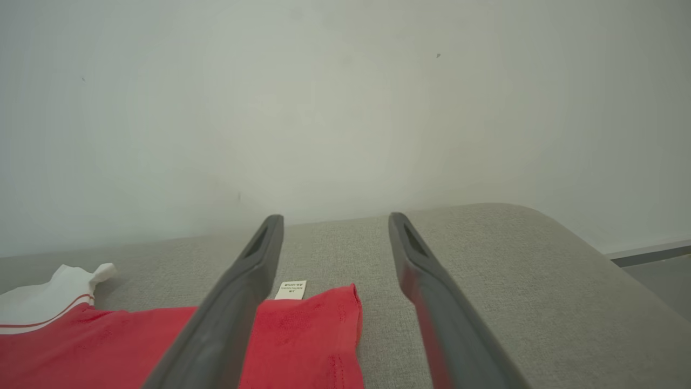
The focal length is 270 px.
| measured depth of the care label at (292, 289) | 26.2 cm |
| the spot at (544, 200) distance from the care label at (292, 289) | 54.8 cm |
| estimated depth of the spot at (401, 240) | 9.2 cm |
| depth reading for the spot at (625, 303) | 22.2 cm |
| depth at the spot at (363, 335) | 21.4 cm |
| far object the spot at (376, 289) vs the spot at (204, 109) | the spot at (204, 109) |
| true distance the spot at (204, 109) to the spot at (363, 335) | 43.0 cm |
